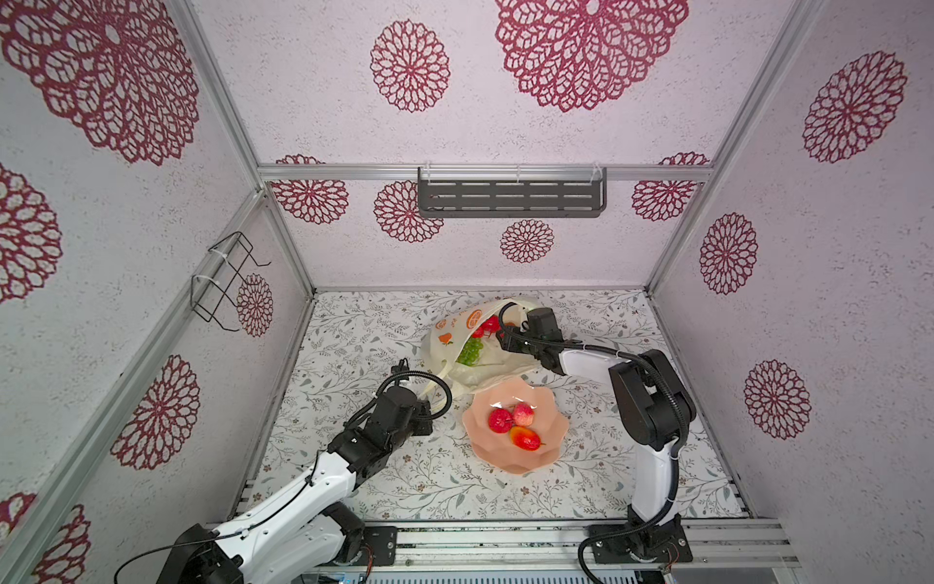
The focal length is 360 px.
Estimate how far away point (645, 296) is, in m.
1.248
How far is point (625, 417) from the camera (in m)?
0.580
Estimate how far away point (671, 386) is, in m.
0.563
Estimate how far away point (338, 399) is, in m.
0.978
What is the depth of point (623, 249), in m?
1.164
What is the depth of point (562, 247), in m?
1.169
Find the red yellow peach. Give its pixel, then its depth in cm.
(524, 414), 88.5 cm
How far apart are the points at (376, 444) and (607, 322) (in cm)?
83.5
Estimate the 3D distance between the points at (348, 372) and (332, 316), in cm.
23.2
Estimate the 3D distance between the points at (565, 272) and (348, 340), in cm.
75.6
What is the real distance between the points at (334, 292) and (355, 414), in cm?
70.6
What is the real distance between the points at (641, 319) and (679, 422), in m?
0.740
